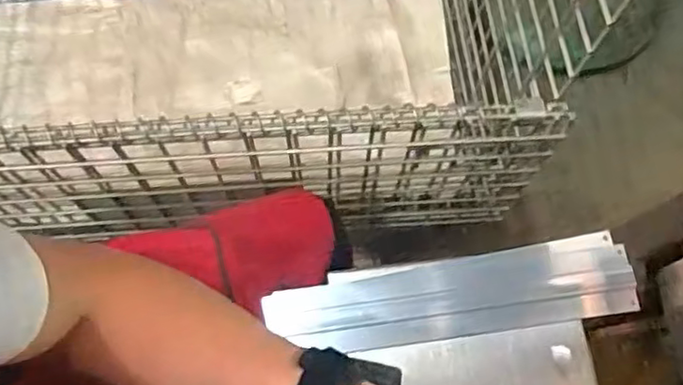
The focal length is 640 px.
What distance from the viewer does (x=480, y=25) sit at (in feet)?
3.23

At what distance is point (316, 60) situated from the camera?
3.626ft

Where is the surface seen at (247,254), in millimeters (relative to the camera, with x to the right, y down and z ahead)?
(-87, 57, 594)

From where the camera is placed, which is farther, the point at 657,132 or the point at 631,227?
the point at 657,132

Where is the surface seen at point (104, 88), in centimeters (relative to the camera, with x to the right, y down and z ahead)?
(-39.5, -17.3, 107.3)

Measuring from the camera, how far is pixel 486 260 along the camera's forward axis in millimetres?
596

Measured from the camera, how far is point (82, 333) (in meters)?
0.36

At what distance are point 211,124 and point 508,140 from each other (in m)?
0.34

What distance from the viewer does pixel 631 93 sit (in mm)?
1400

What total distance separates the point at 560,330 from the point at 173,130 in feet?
1.45

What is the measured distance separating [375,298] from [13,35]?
2.837ft

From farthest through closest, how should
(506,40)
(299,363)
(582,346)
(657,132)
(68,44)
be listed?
(657,132) > (68,44) > (506,40) > (582,346) > (299,363)

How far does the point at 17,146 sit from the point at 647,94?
1.23 meters

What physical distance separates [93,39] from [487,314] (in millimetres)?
857

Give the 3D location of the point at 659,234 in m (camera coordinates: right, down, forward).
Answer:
(0.329, 0.043, 0.667)

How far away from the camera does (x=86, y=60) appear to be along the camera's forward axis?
1.09 m

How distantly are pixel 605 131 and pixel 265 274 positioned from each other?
1.07m

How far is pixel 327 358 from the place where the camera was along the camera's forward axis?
368 millimetres

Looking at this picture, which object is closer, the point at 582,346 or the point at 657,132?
the point at 582,346

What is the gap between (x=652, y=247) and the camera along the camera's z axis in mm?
673

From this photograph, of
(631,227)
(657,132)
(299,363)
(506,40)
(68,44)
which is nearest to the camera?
(299,363)

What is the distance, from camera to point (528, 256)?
0.60 meters
